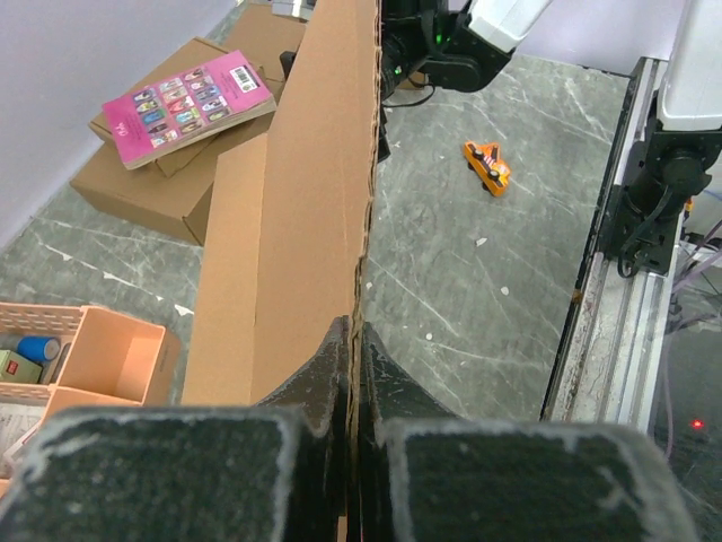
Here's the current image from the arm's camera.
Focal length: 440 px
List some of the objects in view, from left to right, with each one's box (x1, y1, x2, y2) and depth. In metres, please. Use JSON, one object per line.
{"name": "blue can", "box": [17, 335, 61, 362], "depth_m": 0.489}
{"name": "pink book", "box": [103, 51, 275, 169], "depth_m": 0.551}
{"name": "orange toy car", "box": [463, 141, 511, 196], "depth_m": 0.585}

